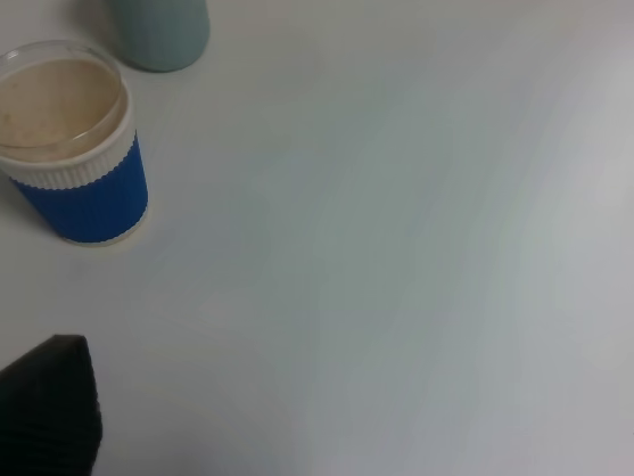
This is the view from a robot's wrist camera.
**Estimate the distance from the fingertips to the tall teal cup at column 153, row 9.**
14.1 inches

